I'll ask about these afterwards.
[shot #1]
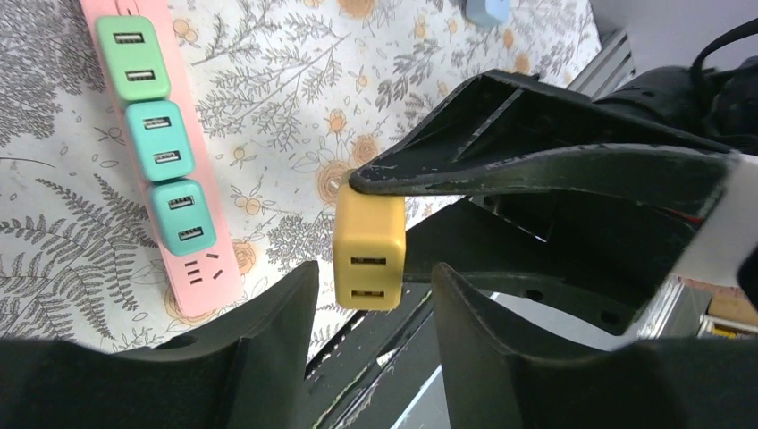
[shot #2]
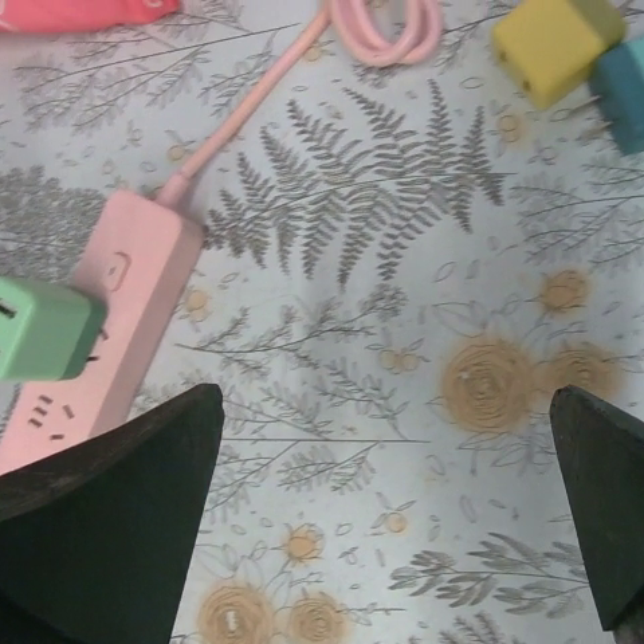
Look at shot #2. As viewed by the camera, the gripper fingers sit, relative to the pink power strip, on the right.
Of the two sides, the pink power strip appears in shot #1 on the left.
